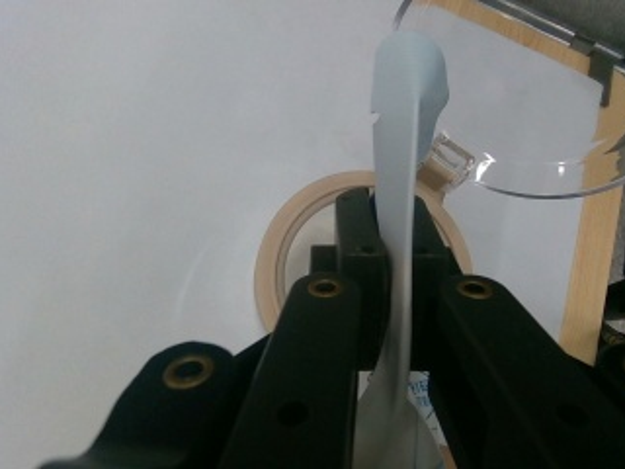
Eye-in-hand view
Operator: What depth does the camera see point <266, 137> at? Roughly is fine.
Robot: It's 0.26 metres away.
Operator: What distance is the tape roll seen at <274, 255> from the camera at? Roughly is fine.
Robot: That's 0.15 metres.
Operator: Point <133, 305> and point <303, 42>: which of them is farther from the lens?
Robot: It would be point <303, 42>.
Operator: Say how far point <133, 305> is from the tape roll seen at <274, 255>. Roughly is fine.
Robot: Close to 0.12 metres.
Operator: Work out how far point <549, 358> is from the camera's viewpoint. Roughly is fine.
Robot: Roughly 0.06 metres from the viewpoint.
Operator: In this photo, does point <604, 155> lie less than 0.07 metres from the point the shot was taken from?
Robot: No
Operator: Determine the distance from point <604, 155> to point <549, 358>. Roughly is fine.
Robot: approx 0.09 metres
